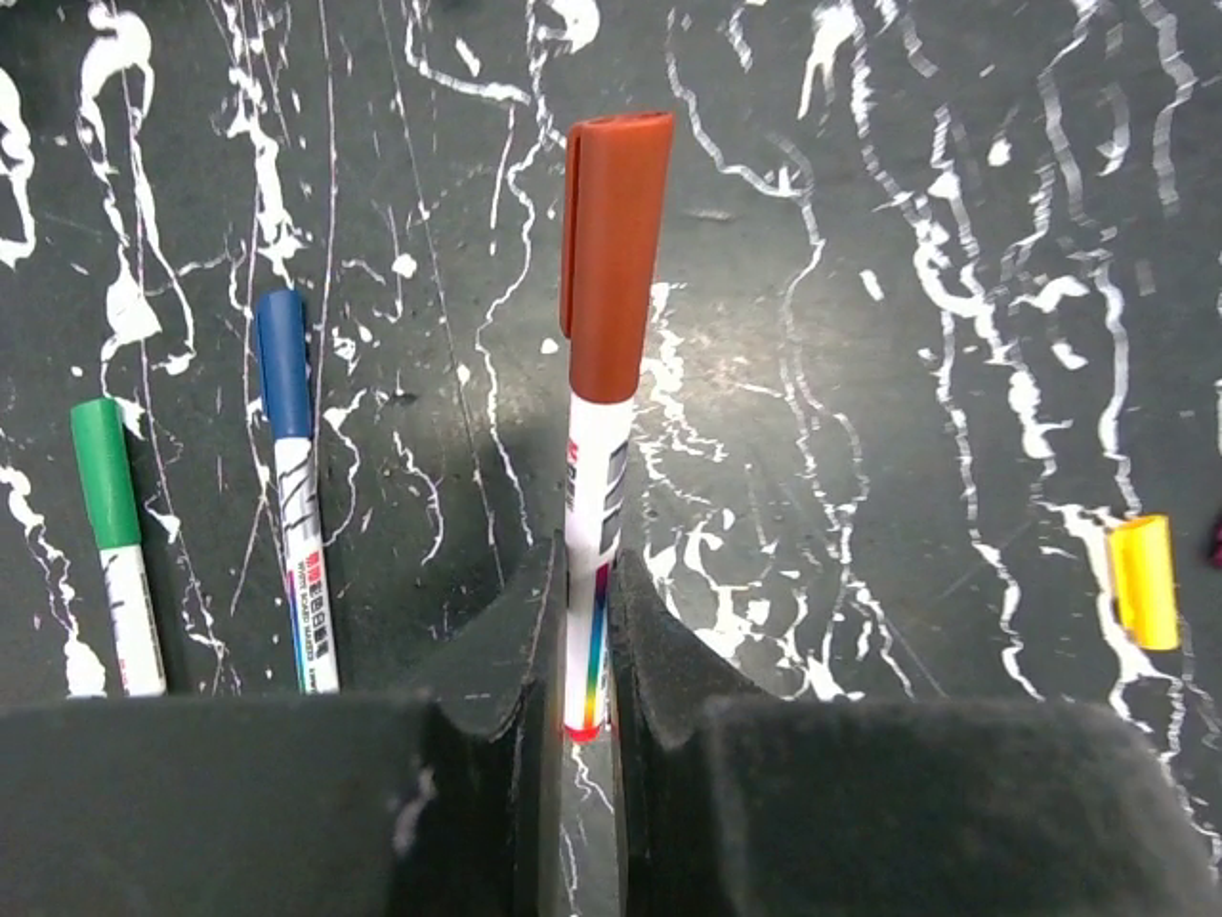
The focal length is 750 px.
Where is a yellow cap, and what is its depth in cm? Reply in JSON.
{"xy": [1138, 543], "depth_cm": 23.3}
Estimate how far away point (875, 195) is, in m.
0.23
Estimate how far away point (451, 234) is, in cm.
22.2
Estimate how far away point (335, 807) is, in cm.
3.0
